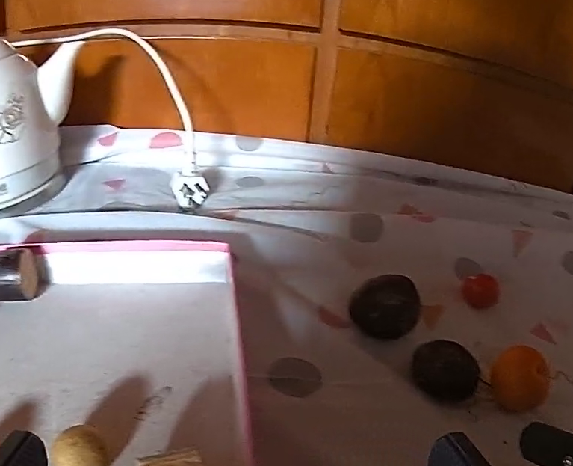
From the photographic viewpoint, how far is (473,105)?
0.51 metres

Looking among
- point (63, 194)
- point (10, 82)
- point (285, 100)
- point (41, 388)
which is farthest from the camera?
point (285, 100)

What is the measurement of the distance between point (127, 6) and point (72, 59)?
10.9 cm

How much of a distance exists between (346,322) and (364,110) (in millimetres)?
305

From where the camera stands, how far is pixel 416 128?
52.8 centimetres

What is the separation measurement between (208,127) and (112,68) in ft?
0.44

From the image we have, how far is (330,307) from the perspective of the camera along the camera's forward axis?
0.31 metres

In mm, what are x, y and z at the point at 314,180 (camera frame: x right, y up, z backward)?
(30, 55, -483)

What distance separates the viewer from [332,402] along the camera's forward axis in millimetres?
232

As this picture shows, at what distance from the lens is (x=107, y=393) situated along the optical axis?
8.42 inches

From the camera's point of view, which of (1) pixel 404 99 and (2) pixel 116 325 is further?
(1) pixel 404 99

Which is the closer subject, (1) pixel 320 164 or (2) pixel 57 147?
(2) pixel 57 147

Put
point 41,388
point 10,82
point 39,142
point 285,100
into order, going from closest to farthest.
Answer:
point 41,388
point 10,82
point 39,142
point 285,100

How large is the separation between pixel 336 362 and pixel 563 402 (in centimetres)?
16.6

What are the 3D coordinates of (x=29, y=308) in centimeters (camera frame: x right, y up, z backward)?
(-16.6, -4.5, -26.2)

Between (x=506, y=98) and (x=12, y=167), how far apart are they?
0.55 m

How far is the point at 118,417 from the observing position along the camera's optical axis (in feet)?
0.66

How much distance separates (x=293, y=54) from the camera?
1.597ft

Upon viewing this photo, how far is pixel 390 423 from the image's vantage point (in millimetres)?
224

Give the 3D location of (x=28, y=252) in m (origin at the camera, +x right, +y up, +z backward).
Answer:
(-0.169, -0.009, -0.269)

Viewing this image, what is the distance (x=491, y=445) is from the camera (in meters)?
0.22

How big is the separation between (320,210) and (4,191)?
292 millimetres

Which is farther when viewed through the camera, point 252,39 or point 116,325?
point 252,39
